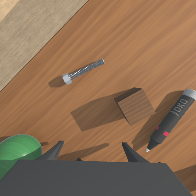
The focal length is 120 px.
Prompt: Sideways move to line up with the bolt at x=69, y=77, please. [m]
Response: About 0.030 meters to the left.

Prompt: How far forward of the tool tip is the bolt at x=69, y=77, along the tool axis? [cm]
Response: 0.7 centimeters.

